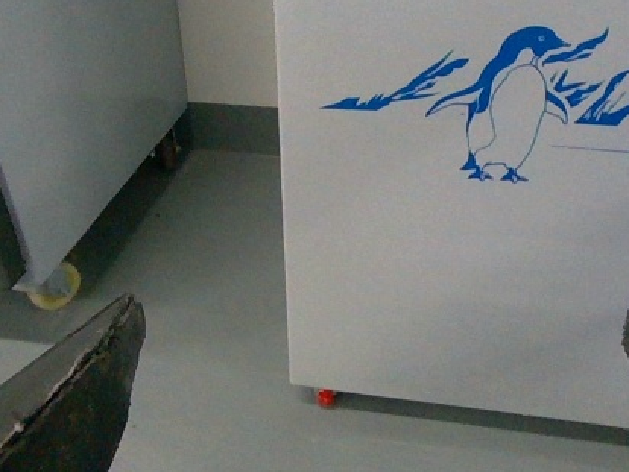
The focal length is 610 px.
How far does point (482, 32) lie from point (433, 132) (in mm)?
84

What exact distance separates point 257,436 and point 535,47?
0.519m

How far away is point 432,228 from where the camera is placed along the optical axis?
20.15 inches

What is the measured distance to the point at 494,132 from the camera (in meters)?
0.455

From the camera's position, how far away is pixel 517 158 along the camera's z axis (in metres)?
0.462

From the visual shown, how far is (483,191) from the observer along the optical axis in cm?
48.3

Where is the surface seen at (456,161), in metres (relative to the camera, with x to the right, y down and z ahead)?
(0.112, -0.059, 0.474)

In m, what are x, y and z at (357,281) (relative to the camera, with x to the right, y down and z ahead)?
(0.040, 0.041, 0.562)

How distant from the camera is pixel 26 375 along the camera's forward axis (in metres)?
0.079

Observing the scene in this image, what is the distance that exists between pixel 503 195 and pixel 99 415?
0.437 m

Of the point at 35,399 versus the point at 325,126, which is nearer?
the point at 35,399

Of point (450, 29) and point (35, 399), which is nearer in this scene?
point (35, 399)

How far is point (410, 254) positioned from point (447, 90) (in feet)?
0.500

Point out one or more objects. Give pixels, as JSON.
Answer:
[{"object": "grey floor", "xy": [210, 430]}]

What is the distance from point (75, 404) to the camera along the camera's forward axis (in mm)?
80

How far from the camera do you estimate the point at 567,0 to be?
1.298 ft

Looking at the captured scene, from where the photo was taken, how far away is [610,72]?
415mm
